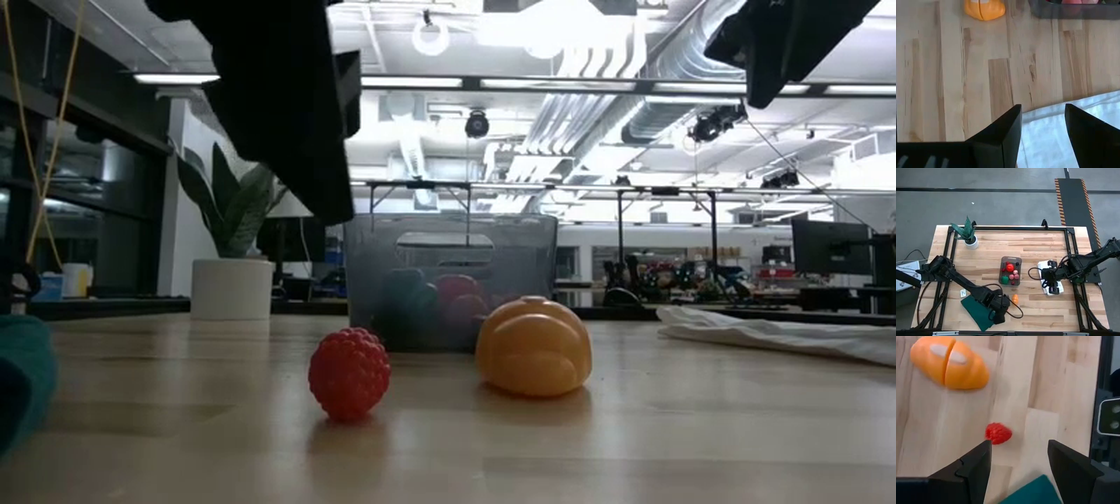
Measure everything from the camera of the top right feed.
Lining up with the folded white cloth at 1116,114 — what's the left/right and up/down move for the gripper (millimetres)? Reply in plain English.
Translate 132 mm to the right and 82 mm down.
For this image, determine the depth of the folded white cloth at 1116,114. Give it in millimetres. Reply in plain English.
I'd say 255 mm.
